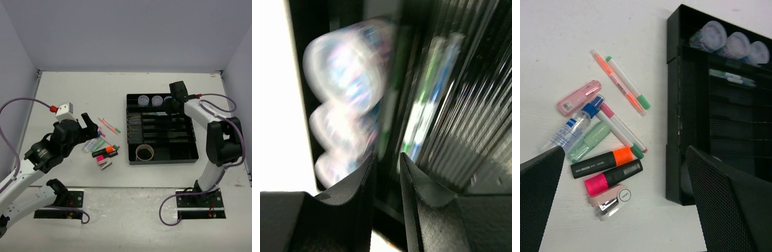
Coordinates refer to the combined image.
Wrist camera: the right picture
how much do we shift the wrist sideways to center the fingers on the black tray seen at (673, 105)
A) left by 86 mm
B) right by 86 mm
B
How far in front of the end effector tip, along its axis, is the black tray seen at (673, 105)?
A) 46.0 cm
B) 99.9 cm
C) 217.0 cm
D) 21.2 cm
D
